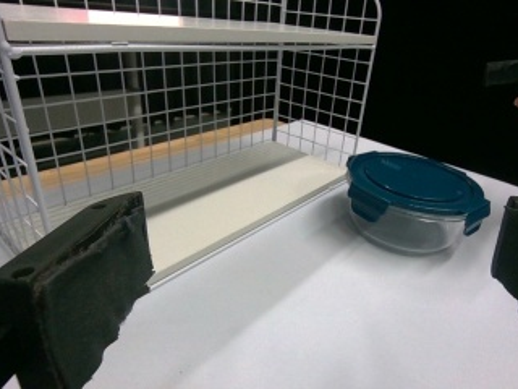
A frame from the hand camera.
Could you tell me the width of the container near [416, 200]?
0.146m
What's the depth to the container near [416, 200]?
0.350m
